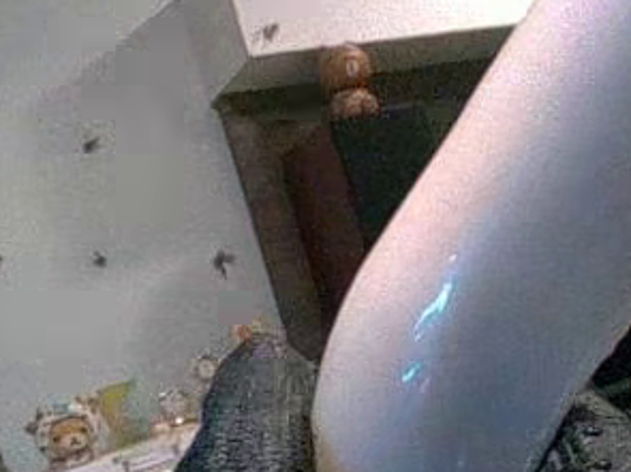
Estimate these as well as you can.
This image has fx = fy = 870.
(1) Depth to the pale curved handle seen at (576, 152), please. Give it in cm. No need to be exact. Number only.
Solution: 7
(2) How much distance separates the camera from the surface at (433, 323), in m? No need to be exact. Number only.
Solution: 0.07
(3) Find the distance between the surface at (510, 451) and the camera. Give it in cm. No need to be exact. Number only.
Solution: 7
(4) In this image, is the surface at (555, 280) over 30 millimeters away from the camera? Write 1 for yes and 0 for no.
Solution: 1
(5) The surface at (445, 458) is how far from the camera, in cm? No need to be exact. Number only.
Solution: 7
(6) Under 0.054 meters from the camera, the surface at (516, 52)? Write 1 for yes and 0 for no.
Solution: 0
